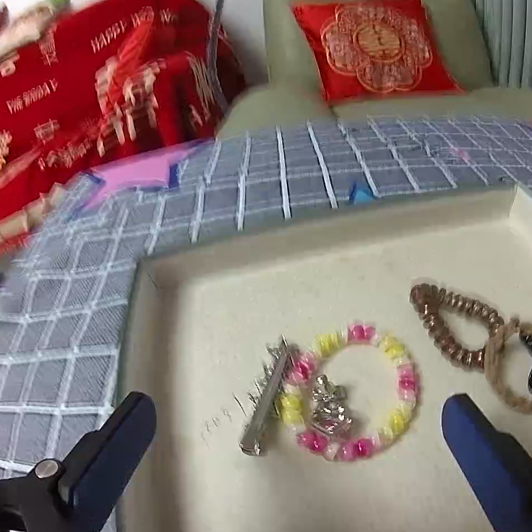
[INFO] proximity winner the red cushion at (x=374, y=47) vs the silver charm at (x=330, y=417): the silver charm
